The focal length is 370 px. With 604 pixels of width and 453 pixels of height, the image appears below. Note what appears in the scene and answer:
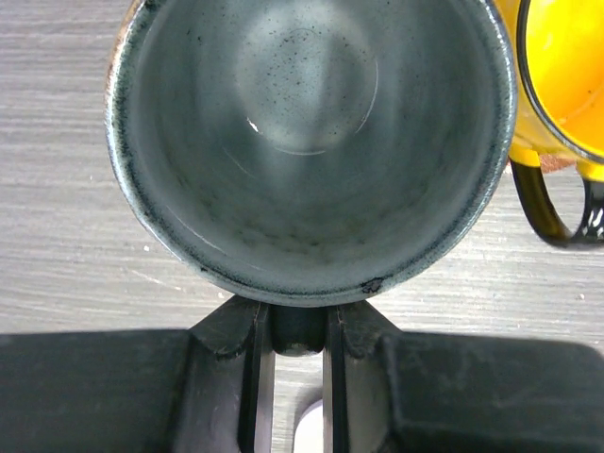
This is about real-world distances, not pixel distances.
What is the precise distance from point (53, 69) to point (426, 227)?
22.6 cm

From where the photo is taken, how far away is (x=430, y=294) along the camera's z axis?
230 millimetres

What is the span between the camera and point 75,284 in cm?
24.6

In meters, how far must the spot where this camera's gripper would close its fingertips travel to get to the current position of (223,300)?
0.108

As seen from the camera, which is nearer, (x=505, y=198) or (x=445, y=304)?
(x=505, y=198)

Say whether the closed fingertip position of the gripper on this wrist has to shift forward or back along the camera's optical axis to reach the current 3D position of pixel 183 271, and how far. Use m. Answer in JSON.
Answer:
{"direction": "forward", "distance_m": 0.087}

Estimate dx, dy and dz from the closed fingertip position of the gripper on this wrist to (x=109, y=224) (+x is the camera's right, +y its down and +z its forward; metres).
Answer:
(-0.119, -0.019, 0.082)

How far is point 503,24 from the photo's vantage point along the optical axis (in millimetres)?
70

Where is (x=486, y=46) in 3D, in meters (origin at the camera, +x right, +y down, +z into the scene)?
(0.036, -0.036, 0.072)

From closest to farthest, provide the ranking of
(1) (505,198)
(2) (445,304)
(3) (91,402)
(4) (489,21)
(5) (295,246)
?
(3) (91,402) < (4) (489,21) < (5) (295,246) < (1) (505,198) < (2) (445,304)

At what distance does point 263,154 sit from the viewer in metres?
0.114

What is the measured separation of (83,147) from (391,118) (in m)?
0.192

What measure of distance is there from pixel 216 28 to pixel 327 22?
0.032 metres

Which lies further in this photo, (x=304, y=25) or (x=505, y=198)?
(x=505, y=198)

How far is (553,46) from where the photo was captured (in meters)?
0.172

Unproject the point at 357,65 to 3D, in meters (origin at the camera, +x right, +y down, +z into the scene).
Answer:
(0.016, -0.048, 0.109)

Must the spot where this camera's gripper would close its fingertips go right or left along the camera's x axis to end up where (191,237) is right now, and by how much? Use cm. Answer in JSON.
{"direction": "left", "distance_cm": 2.4}

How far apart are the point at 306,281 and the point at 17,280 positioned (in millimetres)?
252

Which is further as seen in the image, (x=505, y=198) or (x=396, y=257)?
(x=505, y=198)

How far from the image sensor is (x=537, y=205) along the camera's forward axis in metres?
0.159

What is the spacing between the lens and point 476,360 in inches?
1.30

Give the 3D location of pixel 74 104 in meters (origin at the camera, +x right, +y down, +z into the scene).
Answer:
(-0.132, -0.072, 0.211)

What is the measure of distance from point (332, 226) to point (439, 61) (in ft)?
0.159

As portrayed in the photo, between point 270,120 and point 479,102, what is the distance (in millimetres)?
61

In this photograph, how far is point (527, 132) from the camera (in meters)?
0.127

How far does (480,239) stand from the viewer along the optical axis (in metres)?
0.217

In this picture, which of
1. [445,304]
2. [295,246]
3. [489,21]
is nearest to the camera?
[489,21]
